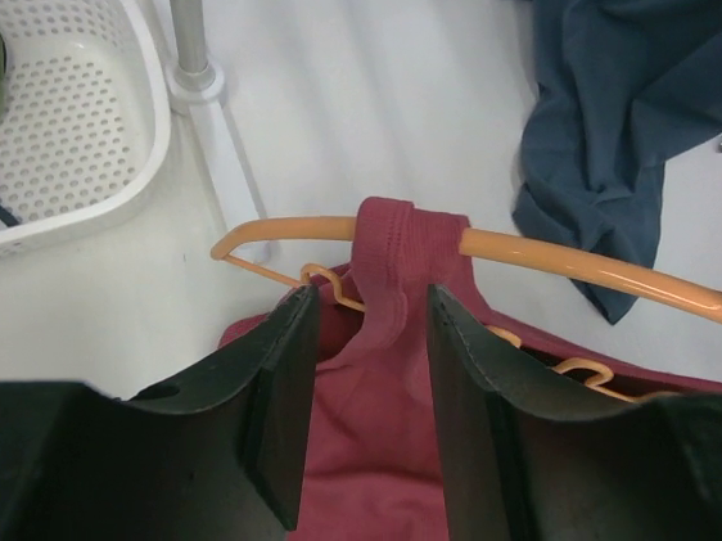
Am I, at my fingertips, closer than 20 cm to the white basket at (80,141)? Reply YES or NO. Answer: NO
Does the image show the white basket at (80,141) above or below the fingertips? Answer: above
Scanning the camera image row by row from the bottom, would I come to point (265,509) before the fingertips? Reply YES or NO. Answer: YES
